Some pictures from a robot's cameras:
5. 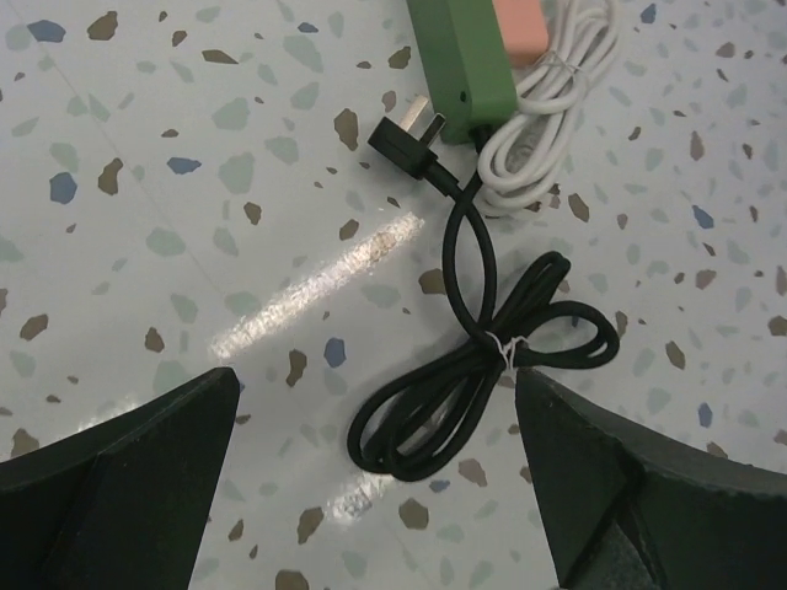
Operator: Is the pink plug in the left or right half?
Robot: right
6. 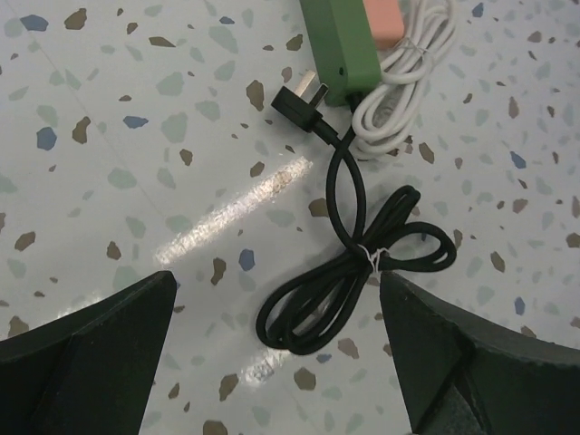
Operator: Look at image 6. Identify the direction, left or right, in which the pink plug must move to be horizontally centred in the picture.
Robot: left
